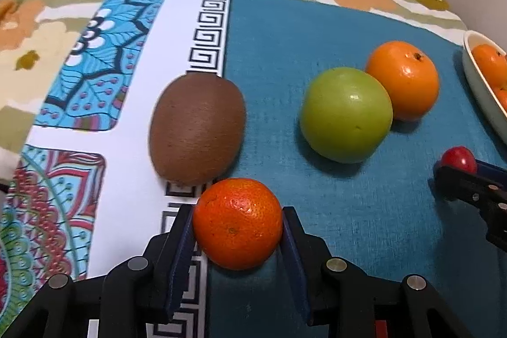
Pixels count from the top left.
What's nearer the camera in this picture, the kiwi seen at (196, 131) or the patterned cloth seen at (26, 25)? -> The kiwi
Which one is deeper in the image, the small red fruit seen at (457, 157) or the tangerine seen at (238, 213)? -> The small red fruit
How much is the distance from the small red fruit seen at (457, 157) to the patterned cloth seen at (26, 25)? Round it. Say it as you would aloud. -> Eighty-four centimetres
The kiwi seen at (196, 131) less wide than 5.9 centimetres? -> Yes
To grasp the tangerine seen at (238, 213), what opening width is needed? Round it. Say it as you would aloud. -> Three centimetres
